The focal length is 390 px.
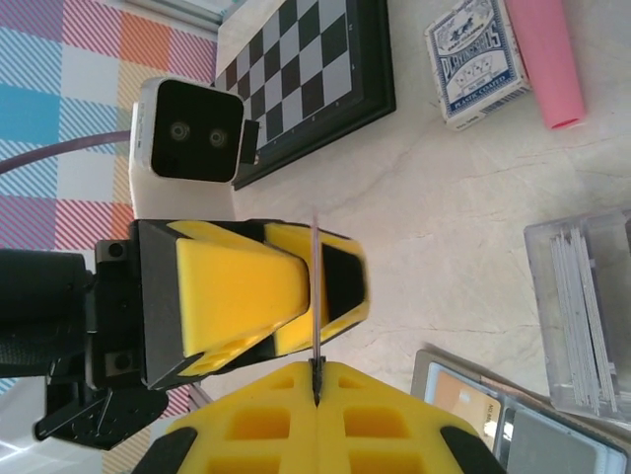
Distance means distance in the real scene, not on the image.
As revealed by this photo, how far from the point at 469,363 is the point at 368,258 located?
0.14 meters

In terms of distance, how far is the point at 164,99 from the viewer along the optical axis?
16.1 centimetres

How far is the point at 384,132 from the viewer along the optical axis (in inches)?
14.99

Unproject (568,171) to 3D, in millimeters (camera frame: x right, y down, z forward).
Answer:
(167, -43, 249)

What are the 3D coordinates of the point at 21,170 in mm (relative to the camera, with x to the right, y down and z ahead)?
(-471, -111, 623)

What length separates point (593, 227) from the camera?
234 millimetres

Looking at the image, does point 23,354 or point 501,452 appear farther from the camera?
point 501,452

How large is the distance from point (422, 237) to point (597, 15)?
0.19m

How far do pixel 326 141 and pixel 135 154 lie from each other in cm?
30.4

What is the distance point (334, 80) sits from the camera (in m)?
0.38

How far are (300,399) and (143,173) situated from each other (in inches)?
5.16

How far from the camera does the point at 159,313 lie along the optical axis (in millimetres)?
132

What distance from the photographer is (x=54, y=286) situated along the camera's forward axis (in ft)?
0.64

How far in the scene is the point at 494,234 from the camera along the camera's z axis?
28.8cm

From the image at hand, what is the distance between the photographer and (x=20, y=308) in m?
0.18

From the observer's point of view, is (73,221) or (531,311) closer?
(531,311)

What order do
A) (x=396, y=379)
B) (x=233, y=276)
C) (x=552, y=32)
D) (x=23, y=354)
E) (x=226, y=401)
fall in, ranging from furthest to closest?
1. (x=396, y=379)
2. (x=552, y=32)
3. (x=23, y=354)
4. (x=233, y=276)
5. (x=226, y=401)

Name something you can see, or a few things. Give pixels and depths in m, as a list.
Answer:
- pink tube (547, 60): 0.238 m
- blue-white card box (475, 55): 0.282 m
